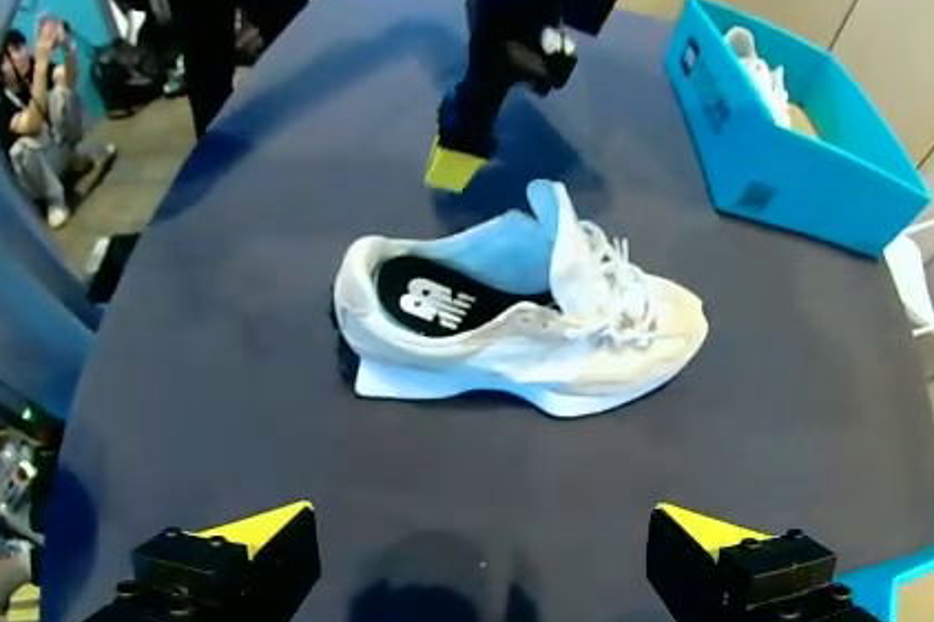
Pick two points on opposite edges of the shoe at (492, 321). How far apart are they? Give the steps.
Real span ≈ 22.0 cm
Edge pixels: (359, 365), (643, 272)
Span in the image = √((643 - 359)² + (365 - 272)²) = 299 px
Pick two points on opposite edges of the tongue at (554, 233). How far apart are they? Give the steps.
Real span ≈ 9.3 cm
Edge pixels: (531, 182), (595, 319)
Span in the image = √((595 - 531)² + (319 - 182)²) = 151 px
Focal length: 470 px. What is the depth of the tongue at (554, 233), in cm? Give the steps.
Depth = focal length · real span / span in the image = 470 · 9.3 / 151 = 28.9 cm
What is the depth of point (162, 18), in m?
1.57
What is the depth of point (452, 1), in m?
0.69
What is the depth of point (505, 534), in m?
0.32
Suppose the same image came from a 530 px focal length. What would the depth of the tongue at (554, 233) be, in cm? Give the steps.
Depth = focal length · real span / span in the image = 530 · 9.3 / 151 = 32.6 cm
